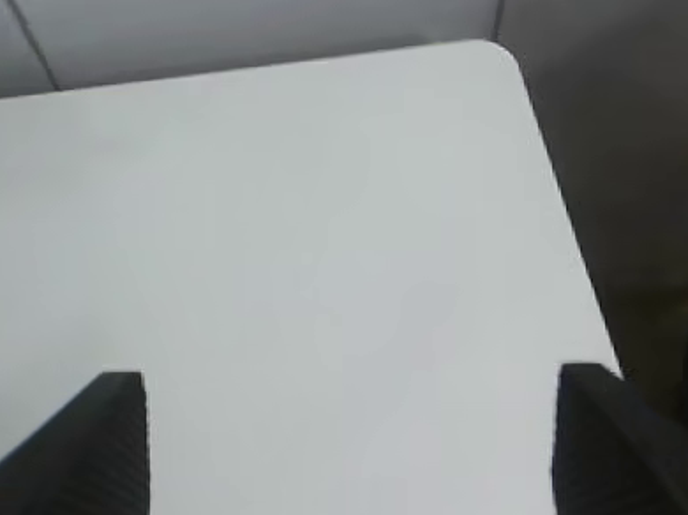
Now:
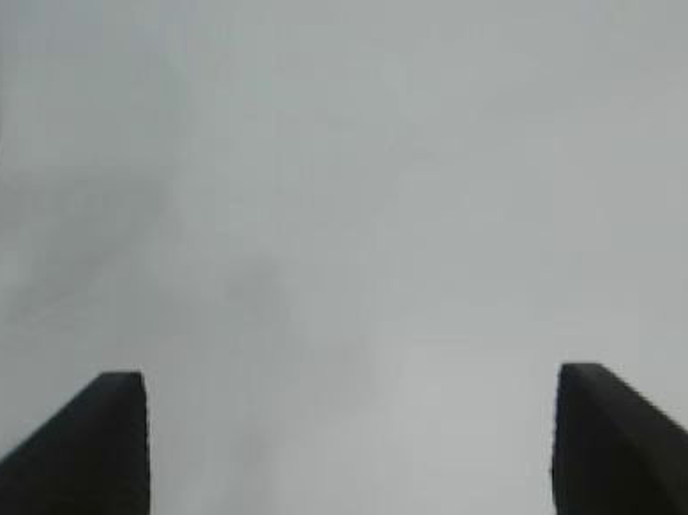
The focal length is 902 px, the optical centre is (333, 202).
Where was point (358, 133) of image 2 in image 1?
[163, 473]
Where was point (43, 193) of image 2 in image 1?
out of view
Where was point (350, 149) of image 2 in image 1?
[157, 495]
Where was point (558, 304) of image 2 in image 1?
out of view
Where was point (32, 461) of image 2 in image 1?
on the gripper
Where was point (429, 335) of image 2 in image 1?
out of view
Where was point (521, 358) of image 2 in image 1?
out of view
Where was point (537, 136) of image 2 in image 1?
[319, 456]
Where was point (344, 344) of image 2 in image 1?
out of view
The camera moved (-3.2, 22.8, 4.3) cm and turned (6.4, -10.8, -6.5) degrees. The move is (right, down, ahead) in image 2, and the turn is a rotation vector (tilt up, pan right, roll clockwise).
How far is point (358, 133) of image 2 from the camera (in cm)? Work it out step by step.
Same point in image 1: (163, 473)
Lens distortion: small
With the camera's turn undone = (163, 473) rotated by (-6.4, 10.8, 6.5) degrees = (296, 568)
Shift in y = 568 - 133 = 435 px
Pixels from centre = 568 - 202 = 366 px
Depth = (focal length * move down - pixels from centre * move ahead) / shift = (902 * 22.8 - 366 * 4.3) / 435 = (20565.6 - 1573.8) / 435 = 18991.8 / 435 = 43.7 cm
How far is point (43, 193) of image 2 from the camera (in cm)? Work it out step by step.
Same point in image 1: out of view, so can't triangulate
Depth by eye ~ 42.4 cm
